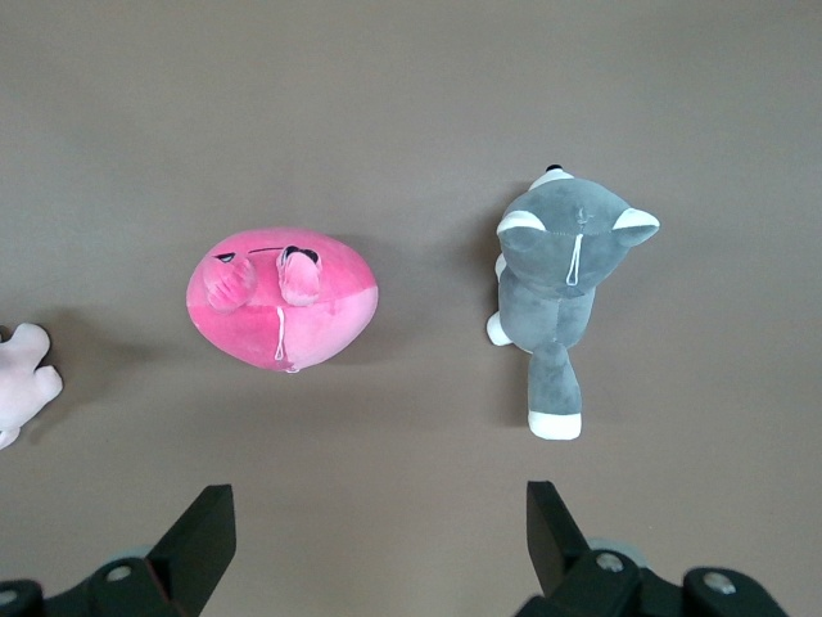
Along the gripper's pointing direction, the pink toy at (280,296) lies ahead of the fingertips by 26.9 centimetres.
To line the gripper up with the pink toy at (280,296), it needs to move 10.1 centimetres left.
